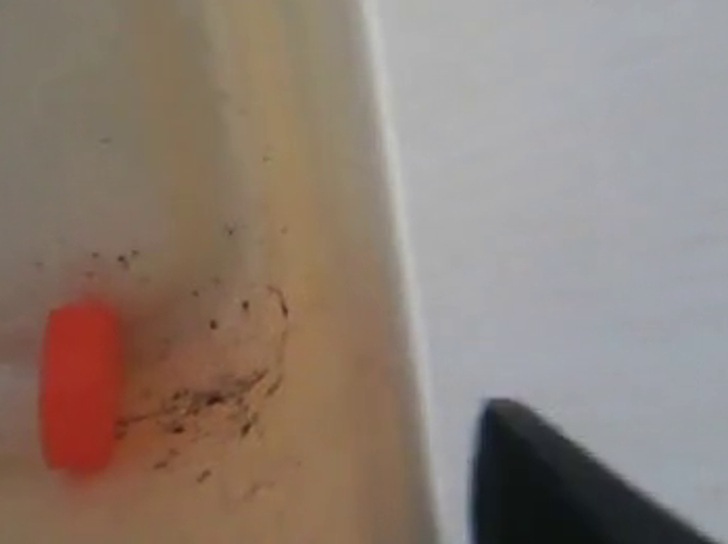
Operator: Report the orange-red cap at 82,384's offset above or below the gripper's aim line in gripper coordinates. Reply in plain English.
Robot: The up/down move of the end effector in its own frame that lines it up with the orange-red cap at 82,384 is 4.2 centimeters down.
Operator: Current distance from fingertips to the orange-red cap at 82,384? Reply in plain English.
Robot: The separation between the fingertips and the orange-red cap at 82,384 measures 10.7 centimeters.
